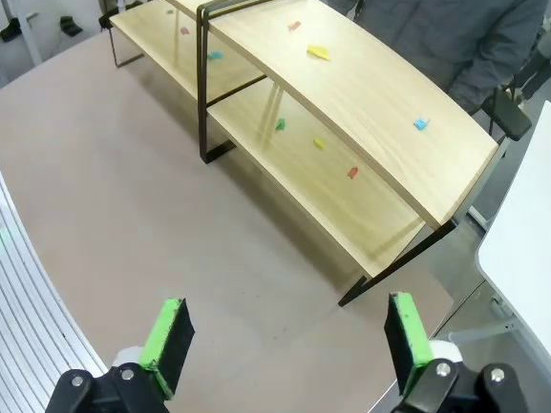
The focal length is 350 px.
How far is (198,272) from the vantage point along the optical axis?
23.83 inches

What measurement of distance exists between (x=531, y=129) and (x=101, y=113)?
2869 mm

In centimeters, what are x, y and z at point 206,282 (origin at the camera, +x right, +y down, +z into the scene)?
(-12.4, 13.7, 59.9)

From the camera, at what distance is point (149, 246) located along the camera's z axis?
0.611 meters

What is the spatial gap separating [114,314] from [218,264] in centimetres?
21.3

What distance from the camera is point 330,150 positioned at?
1.902ft

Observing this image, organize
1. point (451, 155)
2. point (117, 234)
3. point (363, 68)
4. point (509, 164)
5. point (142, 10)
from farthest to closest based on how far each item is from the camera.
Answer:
1. point (509, 164)
2. point (142, 10)
3. point (117, 234)
4. point (363, 68)
5. point (451, 155)

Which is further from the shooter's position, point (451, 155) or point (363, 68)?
point (363, 68)

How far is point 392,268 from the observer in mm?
429

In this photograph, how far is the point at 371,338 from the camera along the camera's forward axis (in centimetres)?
59.6

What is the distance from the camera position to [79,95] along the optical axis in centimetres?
75.1

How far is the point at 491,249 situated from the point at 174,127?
32.13 inches

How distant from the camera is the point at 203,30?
1.415 feet

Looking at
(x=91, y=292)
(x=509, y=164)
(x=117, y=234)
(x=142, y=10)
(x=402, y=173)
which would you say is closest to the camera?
(x=402, y=173)

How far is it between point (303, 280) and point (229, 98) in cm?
36.1

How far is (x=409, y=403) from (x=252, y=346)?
529mm

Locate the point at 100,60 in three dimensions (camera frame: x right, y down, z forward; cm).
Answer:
(-48.8, -41.2, 81.9)

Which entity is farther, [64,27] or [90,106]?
[64,27]

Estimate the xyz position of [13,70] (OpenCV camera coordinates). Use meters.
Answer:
(-1.936, -1.032, 1.879)

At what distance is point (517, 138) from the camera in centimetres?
171.0

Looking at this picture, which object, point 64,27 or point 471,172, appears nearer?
point 471,172

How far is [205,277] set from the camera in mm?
604

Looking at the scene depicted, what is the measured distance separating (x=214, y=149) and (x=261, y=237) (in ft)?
0.730
